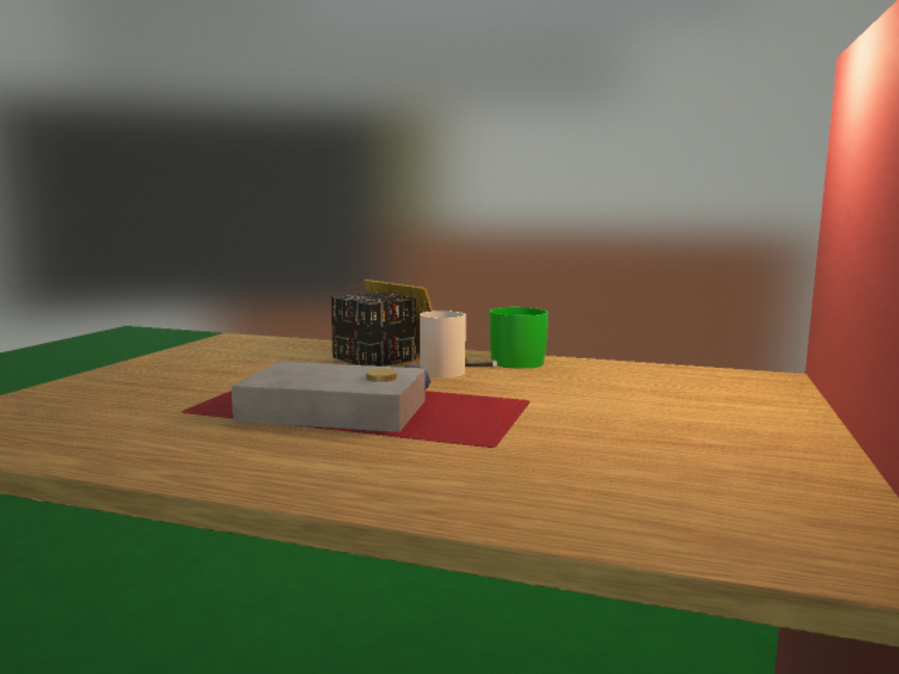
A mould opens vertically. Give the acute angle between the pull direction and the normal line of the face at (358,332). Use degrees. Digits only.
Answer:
90
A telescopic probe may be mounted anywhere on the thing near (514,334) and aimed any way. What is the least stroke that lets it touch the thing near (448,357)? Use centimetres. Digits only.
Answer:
6
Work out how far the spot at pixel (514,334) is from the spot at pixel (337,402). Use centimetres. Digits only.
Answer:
41
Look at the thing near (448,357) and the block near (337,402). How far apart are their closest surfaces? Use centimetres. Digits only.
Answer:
14
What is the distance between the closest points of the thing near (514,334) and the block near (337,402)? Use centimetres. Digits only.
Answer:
24
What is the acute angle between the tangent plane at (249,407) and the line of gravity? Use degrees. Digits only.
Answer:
0
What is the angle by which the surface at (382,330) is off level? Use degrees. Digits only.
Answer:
90
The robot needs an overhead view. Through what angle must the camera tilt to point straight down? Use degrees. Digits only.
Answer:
79
